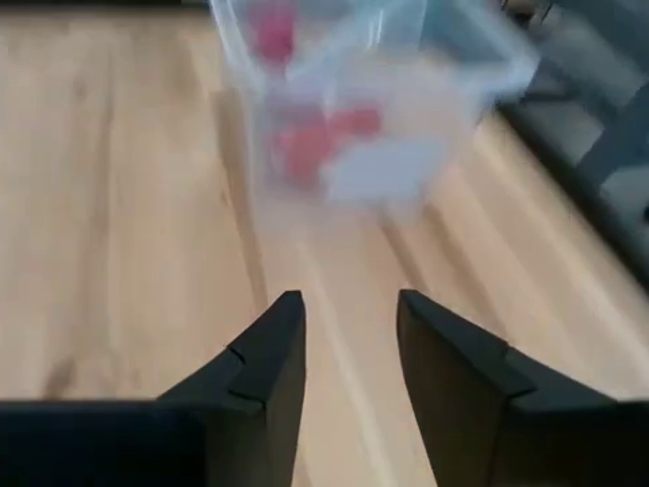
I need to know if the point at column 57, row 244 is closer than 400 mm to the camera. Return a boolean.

True

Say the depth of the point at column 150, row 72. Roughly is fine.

Approximately 469 mm

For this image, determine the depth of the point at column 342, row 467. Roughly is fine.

Approximately 248 mm

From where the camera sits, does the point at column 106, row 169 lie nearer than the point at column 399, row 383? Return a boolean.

False

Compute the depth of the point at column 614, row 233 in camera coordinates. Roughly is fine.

Approximately 409 mm

